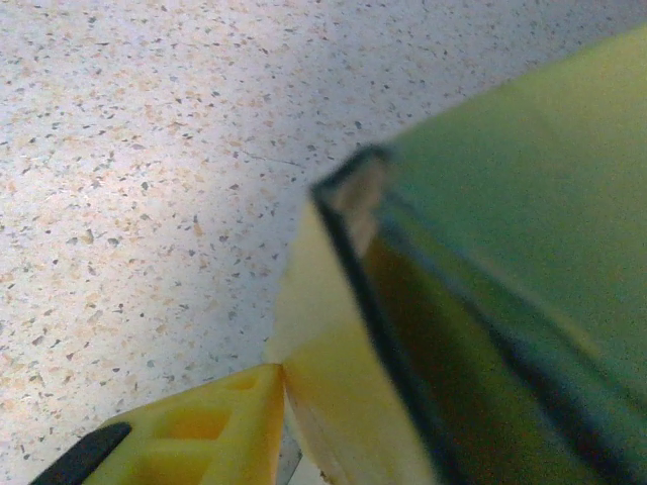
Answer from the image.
- point x=558, y=20 depth value: 23.8cm
- point x=268, y=467 depth value: 7.6cm
- point x=124, y=324 depth value: 14.0cm
- point x=140, y=230 depth value: 15.4cm
- point x=177, y=377 depth value: 13.6cm
